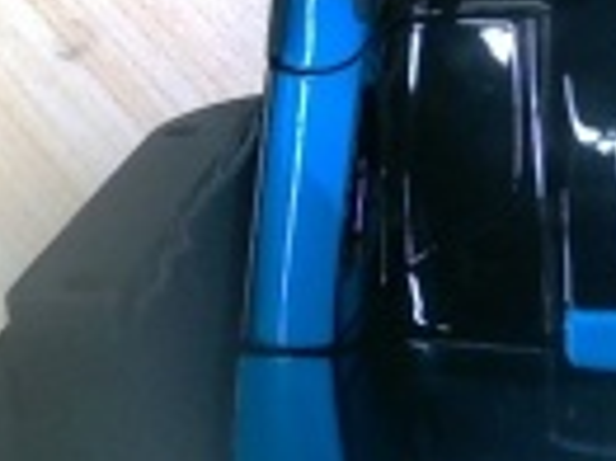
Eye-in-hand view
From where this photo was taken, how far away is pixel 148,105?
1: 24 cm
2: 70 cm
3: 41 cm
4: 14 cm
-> 4: 14 cm
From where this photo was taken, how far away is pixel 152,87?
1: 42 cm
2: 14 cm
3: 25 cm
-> 2: 14 cm
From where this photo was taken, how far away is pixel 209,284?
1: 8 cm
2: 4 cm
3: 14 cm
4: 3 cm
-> 1: 8 cm
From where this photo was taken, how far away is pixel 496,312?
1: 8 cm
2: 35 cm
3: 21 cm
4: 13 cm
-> 1: 8 cm
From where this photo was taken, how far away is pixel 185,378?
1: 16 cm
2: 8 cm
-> 2: 8 cm
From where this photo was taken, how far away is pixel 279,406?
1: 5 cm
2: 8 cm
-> 2: 8 cm
